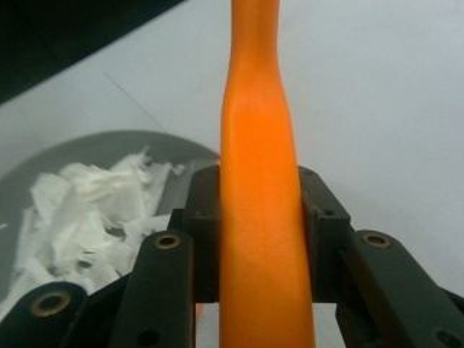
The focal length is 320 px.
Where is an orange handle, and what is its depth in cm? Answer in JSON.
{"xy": [266, 300], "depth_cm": 7.3}
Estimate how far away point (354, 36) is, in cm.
28.0
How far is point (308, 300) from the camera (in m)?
0.07
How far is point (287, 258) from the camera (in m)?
0.08
